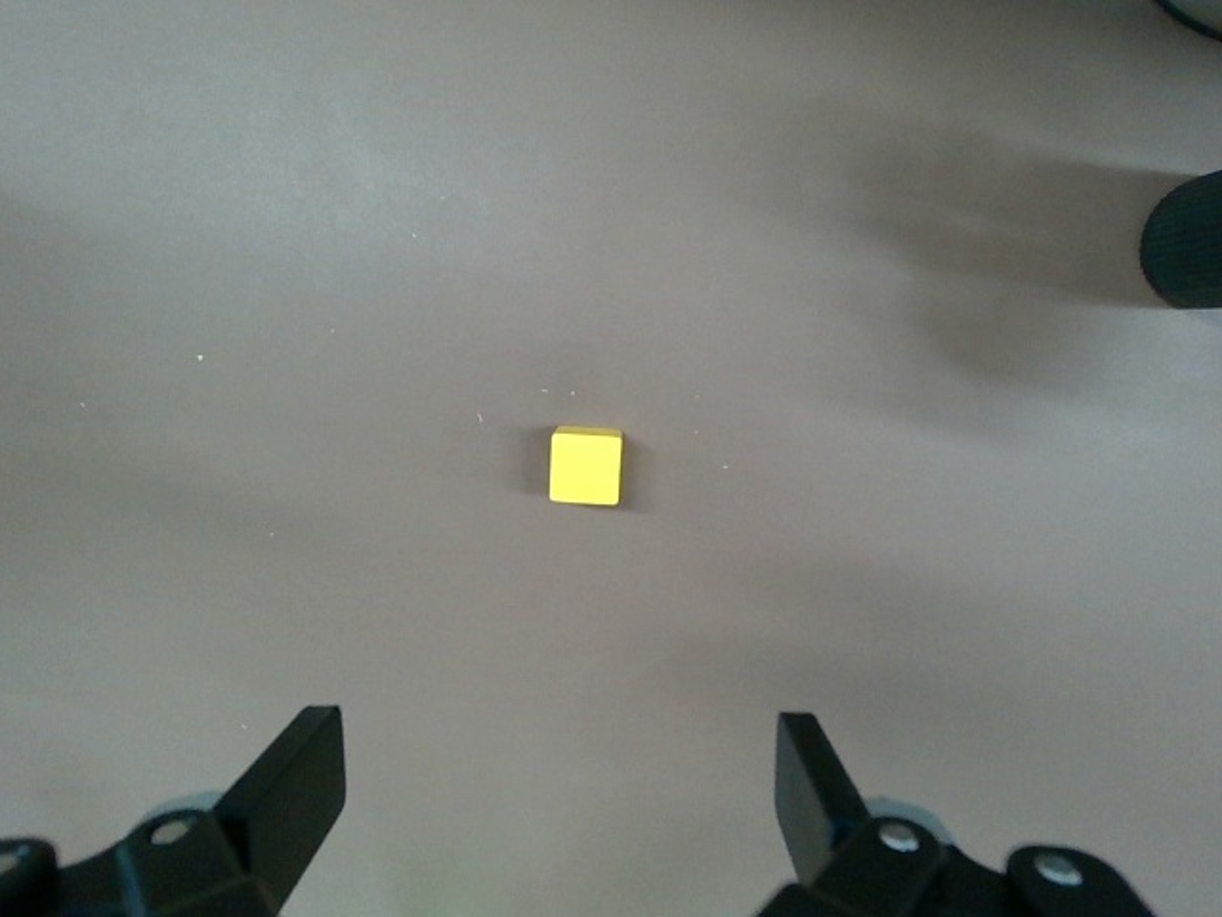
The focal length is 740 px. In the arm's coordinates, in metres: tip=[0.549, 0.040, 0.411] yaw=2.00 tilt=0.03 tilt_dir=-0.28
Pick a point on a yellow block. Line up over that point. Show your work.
Yellow block: at (587, 453)
Spot straight below the gripper: (604, 474)
Offset right in the image ≈ -0.013 m
Offset up in the image ≈ 0.015 m
Image right, in the arm's axes = (cos(yaw), sin(yaw)) = (cos(2.00), sin(2.00)) = (-0.416, 0.909)
Image up, in the arm's axes = (-sin(yaw), cos(yaw)) = (-0.909, -0.416)
Move = offset right × image right + offset up × image up = -0.013 × (-0.416, 0.909) + 0.015 × (-0.909, -0.416) = (-0.008, -0.018) m
New position = tip + move = (0.549, 0.040) + (-0.008, -0.018) = (0.541, 0.022) m
Length of the move = √((-0.008)² + (-0.018)²) = 0.01970 m
Lined up before the move (within 0.02 m)? 0.01970 < 0.02, so yes
